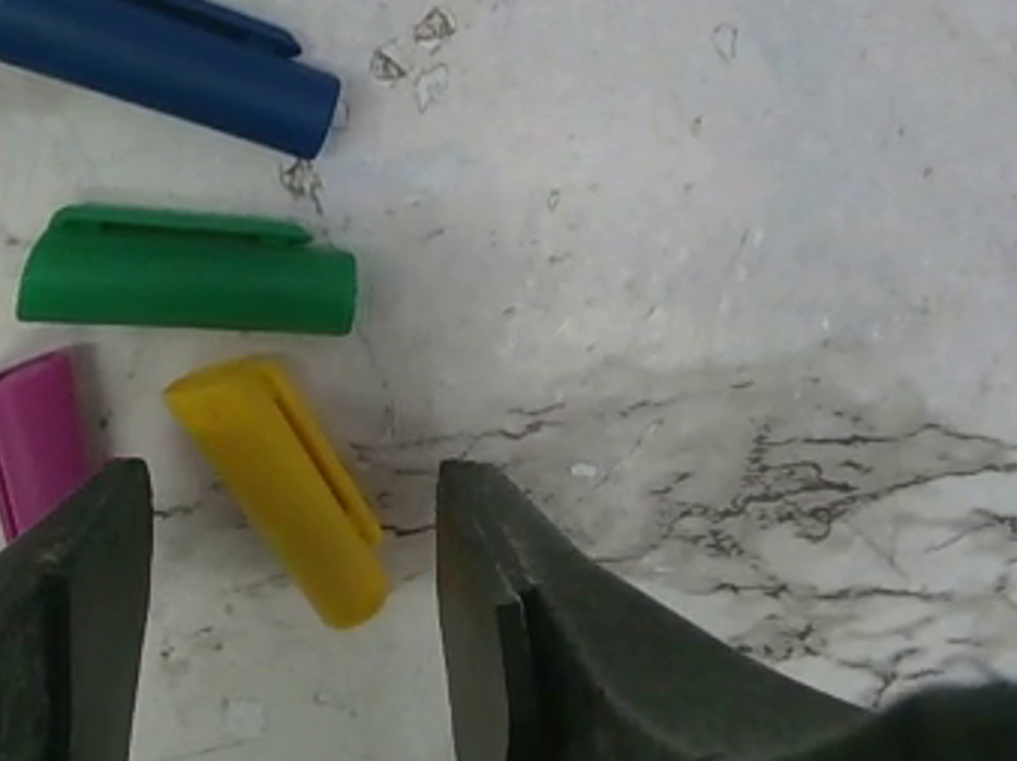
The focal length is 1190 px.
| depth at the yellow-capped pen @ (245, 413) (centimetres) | 15.4 |
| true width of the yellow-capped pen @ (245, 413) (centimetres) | 1.4 |
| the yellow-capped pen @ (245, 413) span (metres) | 0.041 |
